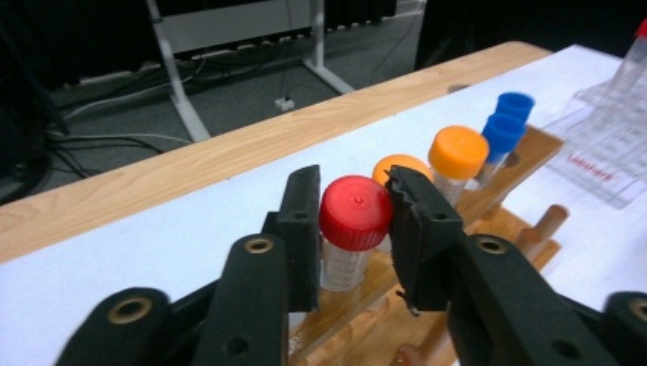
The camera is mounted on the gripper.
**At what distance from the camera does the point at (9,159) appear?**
1.065 m

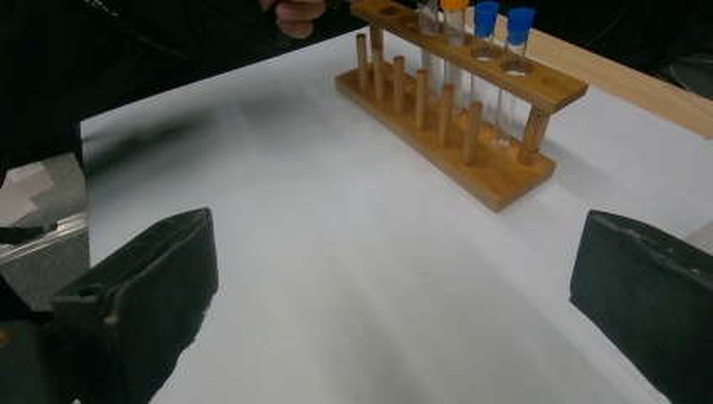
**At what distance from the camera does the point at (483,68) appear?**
0.268 m

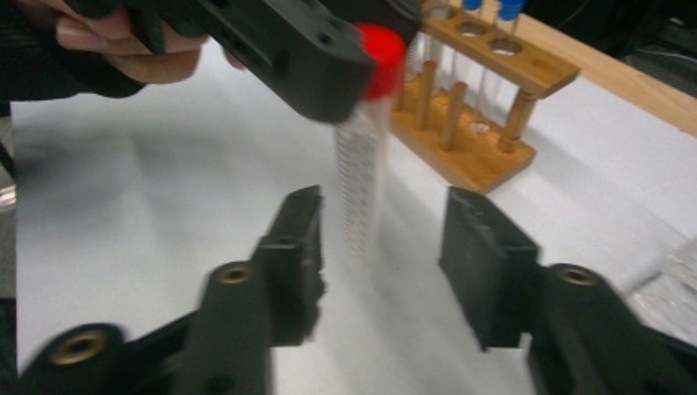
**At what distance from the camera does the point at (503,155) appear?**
0.271 m

